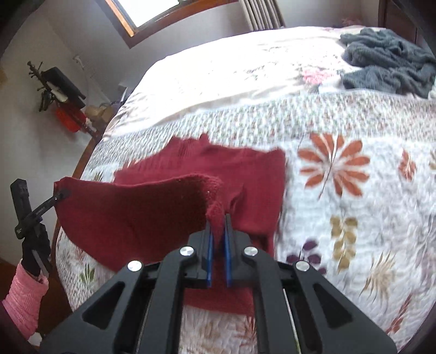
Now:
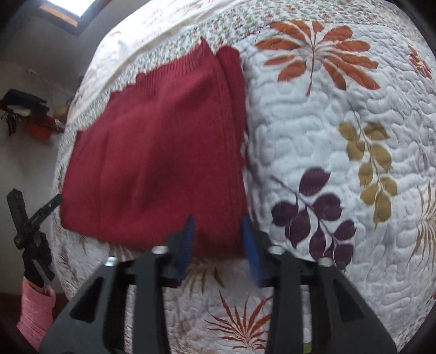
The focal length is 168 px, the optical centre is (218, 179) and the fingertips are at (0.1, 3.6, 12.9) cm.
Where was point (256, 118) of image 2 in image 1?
[288, 206]
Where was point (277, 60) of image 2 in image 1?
[308, 170]
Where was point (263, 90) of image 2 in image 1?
[295, 190]
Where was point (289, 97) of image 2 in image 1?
[308, 198]
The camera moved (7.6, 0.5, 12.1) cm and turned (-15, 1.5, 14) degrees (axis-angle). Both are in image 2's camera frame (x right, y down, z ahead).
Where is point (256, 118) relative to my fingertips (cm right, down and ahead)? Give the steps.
Match in image 1: (288, 206)
Lens distortion: too large to triangulate
Depth by eye ≈ 15.3 cm
Right of the camera ≈ 3.7 cm
Down from the camera ≈ -5.9 cm
From the fingertips = (right, down, depth) - fingertips = (3.7, -5.9, 15.3) - (0.1, 3.6, 12.9) = (3.6, -9.5, 2.4) cm
Between the fingers? no
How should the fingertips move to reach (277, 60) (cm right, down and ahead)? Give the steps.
Match in image 1: (308, 170)
Lens distortion: too large to triangulate
Depth by eye ≈ 14.5 cm
Right of the camera ≈ 6.6 cm
Down from the camera ≈ -13.3 cm
From the fingertips = (right, down, depth) - fingertips = (6.6, -13.3, 14.5) - (0.1, 3.6, 12.9) = (6.5, -16.9, 1.6) cm
Between the fingers? no
